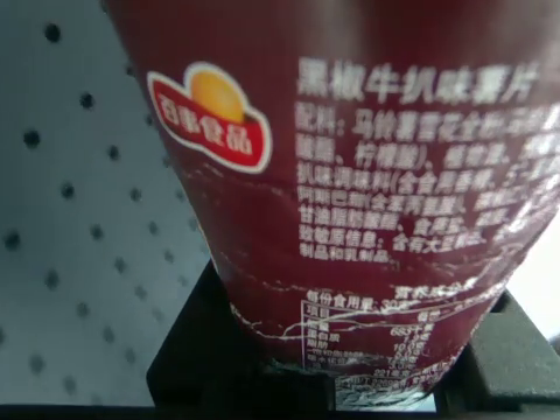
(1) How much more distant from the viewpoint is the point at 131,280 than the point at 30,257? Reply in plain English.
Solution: Around 5.1 centimeters, I think.
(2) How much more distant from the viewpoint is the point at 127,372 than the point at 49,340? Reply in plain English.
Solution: Around 5.1 centimeters, I think.
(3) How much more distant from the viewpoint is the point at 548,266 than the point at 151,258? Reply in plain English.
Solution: Around 10.2 centimeters, I think.
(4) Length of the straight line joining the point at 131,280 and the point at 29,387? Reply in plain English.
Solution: They're about 5.7 centimeters apart.
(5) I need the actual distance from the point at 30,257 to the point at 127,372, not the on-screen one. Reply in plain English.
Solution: Best guess: 9.6 centimeters.
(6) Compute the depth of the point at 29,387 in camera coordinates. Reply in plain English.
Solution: Estimated at 15.3 centimeters.
